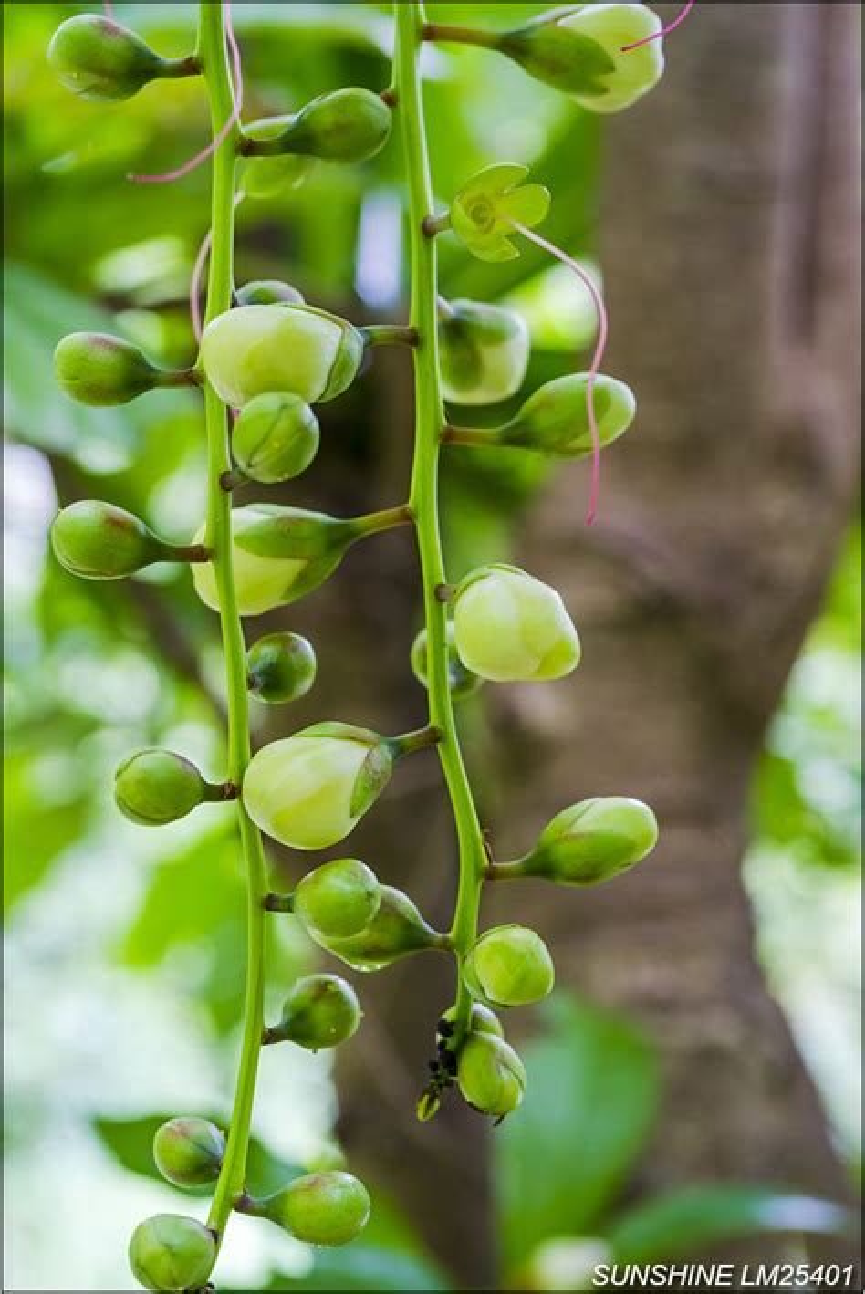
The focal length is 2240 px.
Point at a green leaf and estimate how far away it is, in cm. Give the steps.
Location: (573, 1127)
Endpoints: (515, 1269), (614, 1017)
Size in the image = sqrt((614 - 515)^2 + (1269 - 1017)^2) = 271 px
Actual size ≈ 10.0 cm
Depth = focal length * actual size / size in the image = 2240 * 10.0 / 271 = 82.7 cm
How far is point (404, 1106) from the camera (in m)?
0.96
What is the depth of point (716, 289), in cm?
93.8
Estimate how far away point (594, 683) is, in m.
0.92
